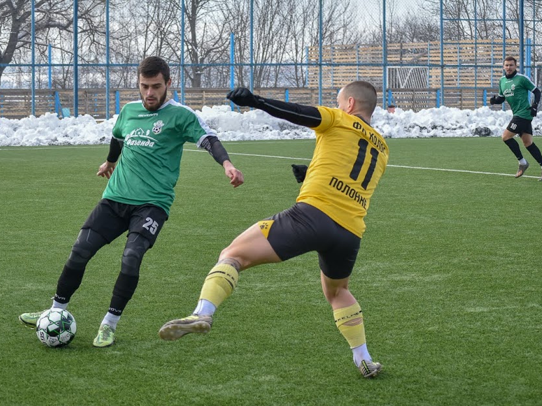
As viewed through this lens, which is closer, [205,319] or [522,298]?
[205,319]

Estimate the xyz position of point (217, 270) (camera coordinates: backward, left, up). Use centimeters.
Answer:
(-372, 24, -31)

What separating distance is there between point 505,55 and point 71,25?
17620mm

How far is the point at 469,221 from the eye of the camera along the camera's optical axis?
9.35 m

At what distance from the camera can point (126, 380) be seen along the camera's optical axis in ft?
13.2

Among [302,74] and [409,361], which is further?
[302,74]

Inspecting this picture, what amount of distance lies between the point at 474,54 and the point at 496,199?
25408 millimetres

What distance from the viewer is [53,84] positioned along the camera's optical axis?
29953 mm

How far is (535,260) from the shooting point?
7077mm

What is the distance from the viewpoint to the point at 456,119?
2947 cm

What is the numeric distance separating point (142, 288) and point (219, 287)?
8.40 feet

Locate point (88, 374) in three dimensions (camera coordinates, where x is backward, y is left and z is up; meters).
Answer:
(-4.15, 0.92, -0.87)

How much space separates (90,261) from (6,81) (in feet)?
86.5

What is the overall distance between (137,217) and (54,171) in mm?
11454

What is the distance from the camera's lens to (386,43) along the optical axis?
102ft

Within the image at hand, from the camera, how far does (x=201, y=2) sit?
31321 millimetres

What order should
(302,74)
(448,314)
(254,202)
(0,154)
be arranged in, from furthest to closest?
1. (302,74)
2. (0,154)
3. (254,202)
4. (448,314)

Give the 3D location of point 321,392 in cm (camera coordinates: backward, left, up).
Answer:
(-390, -24, -90)

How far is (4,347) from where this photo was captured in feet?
15.1

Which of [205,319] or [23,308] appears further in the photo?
[23,308]

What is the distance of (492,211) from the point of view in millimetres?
10139

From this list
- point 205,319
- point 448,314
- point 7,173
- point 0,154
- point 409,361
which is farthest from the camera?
point 0,154

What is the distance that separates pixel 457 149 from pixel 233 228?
526 inches
